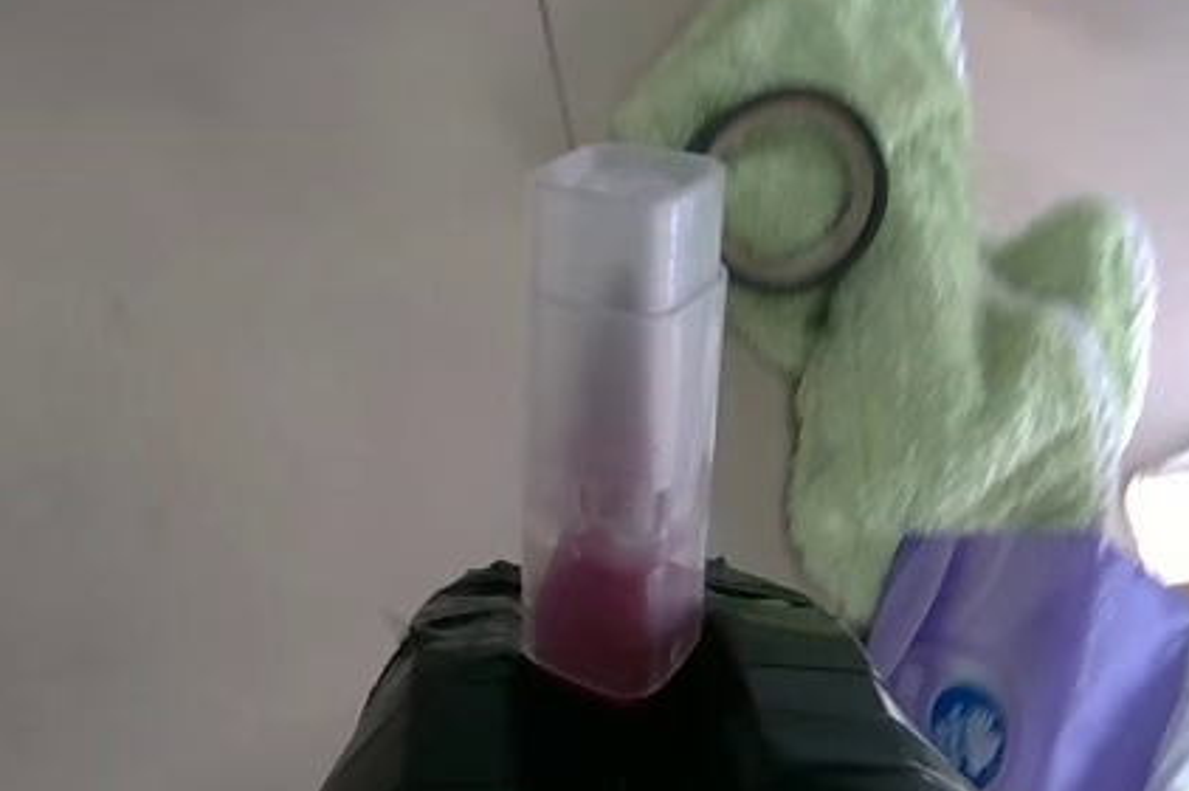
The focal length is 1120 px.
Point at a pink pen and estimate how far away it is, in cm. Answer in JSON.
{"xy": [624, 218], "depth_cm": 6.2}
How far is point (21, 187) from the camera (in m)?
0.209
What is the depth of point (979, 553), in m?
0.277
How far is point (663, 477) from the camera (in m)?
0.067
